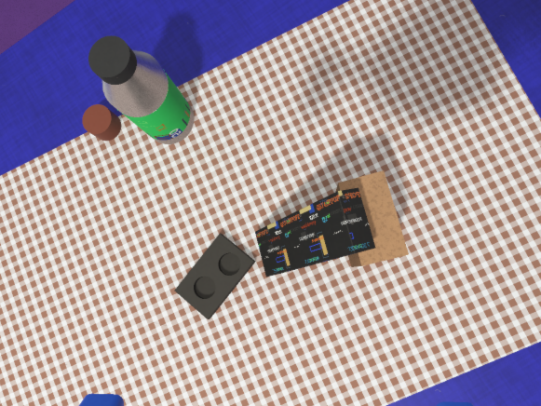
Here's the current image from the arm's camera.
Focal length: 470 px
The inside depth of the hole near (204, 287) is 0.7 cm.
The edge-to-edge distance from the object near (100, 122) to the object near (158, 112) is 2.5 cm.
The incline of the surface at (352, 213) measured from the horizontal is 33°.
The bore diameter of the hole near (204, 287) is 2.0 cm.
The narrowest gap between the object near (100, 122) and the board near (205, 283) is 14.4 cm.
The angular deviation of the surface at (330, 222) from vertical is 33°.
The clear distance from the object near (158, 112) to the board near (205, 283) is 9.9 cm.
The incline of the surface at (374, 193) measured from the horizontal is 0°.
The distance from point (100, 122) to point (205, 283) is 18.1 cm.
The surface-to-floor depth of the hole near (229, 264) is 0.7 cm.
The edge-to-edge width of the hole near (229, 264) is 2.0 cm.
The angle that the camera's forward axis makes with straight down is 10°.
